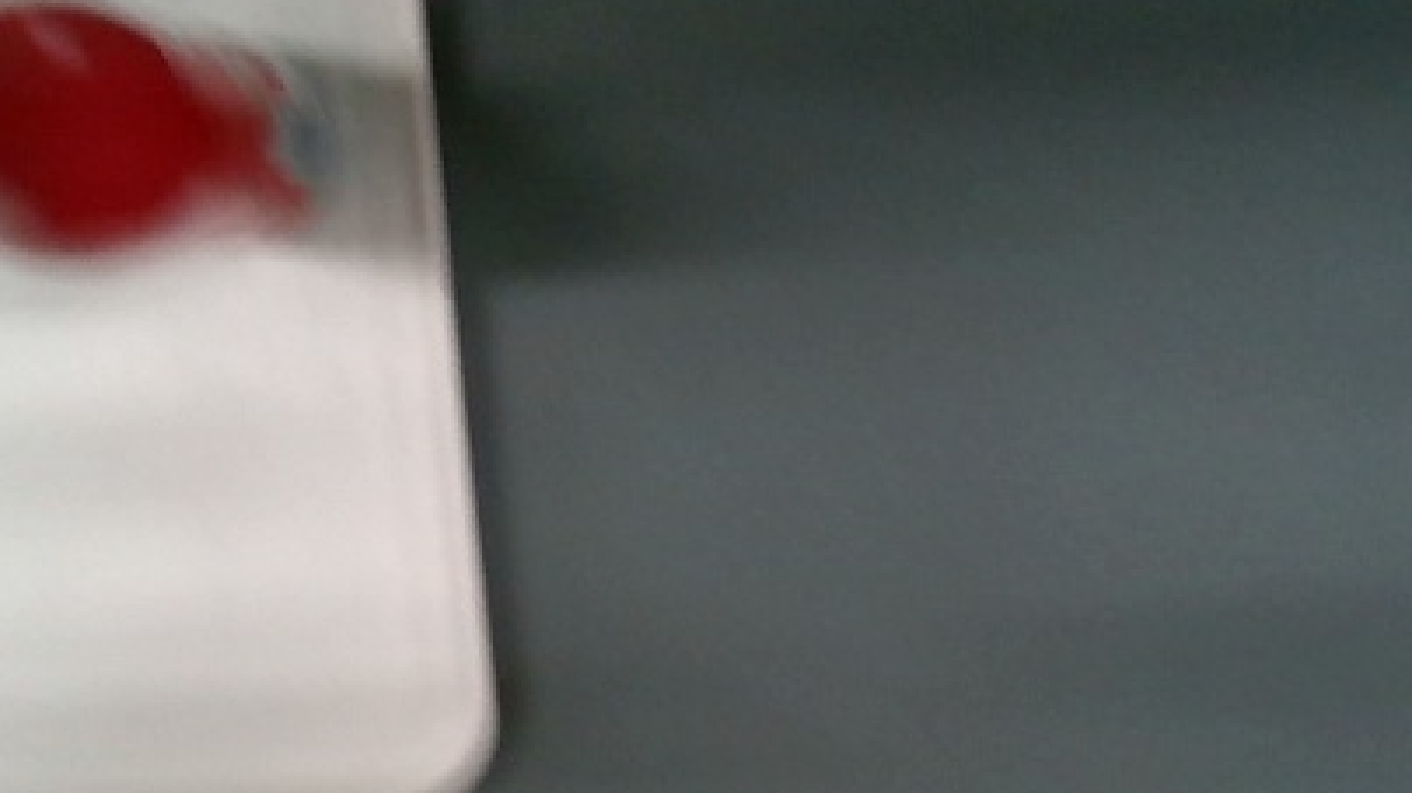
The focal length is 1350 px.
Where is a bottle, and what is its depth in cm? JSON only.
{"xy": [75, 127], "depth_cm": 23.1}
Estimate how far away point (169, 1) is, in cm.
34.9
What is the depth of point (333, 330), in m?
0.37
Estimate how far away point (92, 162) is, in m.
0.24
